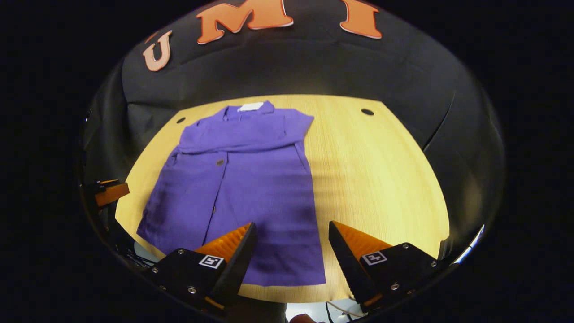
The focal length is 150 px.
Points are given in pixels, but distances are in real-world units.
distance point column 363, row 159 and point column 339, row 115 I get 22.8 centimeters.
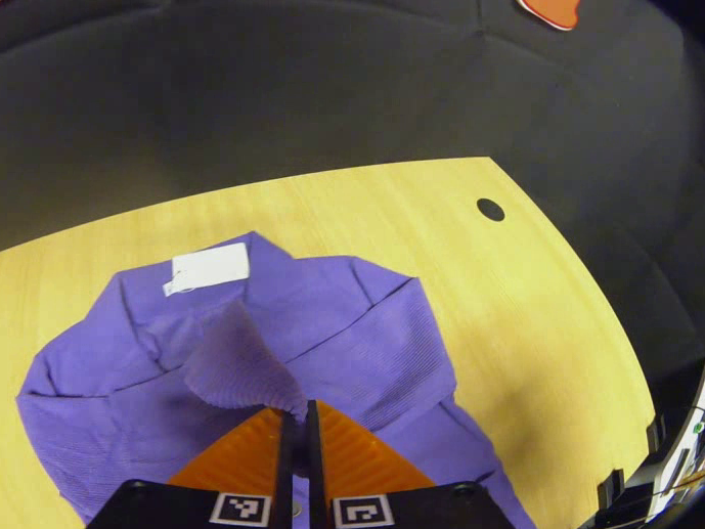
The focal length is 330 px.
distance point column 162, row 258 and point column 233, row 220 I get 11.4 centimeters.
